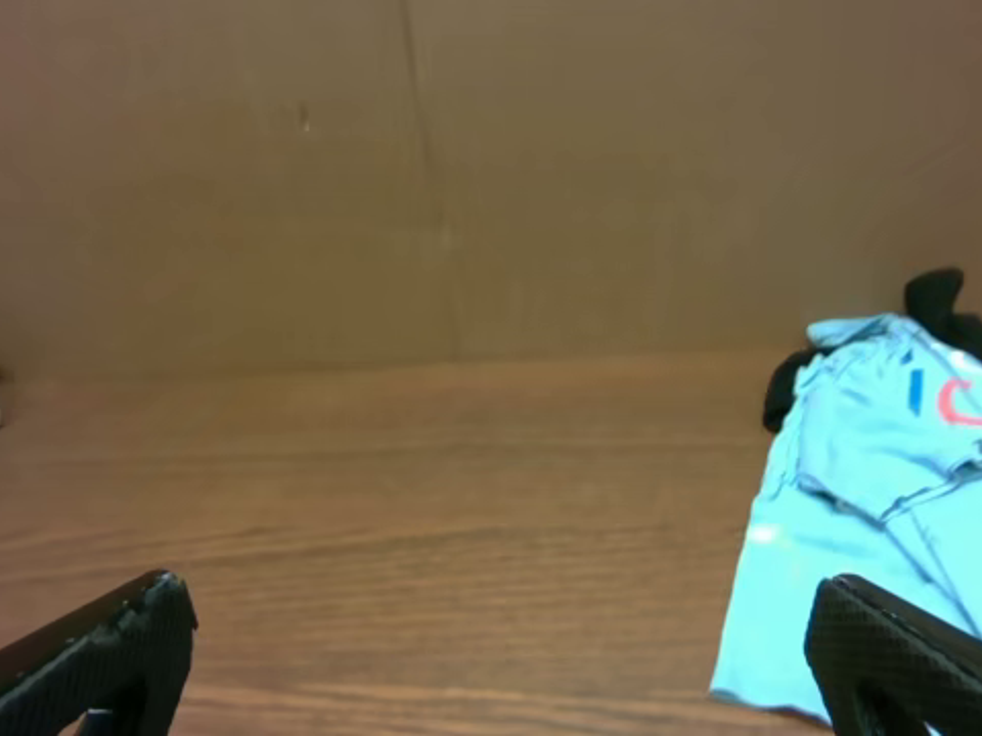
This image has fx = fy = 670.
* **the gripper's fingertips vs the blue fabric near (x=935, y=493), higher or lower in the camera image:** lower
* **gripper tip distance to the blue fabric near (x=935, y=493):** 0.37 meters
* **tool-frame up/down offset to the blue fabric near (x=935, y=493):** down 0.15 meters
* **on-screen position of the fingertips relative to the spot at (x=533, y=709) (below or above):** above
